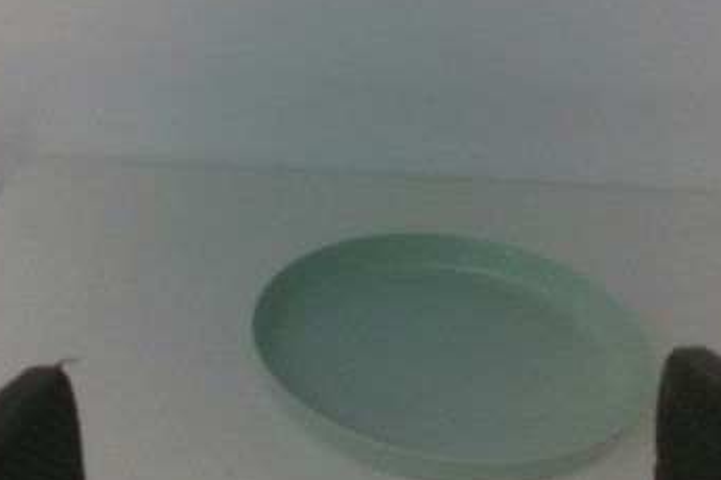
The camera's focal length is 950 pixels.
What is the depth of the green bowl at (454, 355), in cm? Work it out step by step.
True size ≈ 18.9 cm
Edges: (262, 360), (653, 360)
Apparent size = 653 − 262 = 391 px
Depth = focal length × true size ÷ apparent size = 950 × 18.9 ÷ 391 = 45.9 cm
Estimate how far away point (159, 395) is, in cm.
43.0
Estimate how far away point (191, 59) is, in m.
0.626
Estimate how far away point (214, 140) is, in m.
0.652
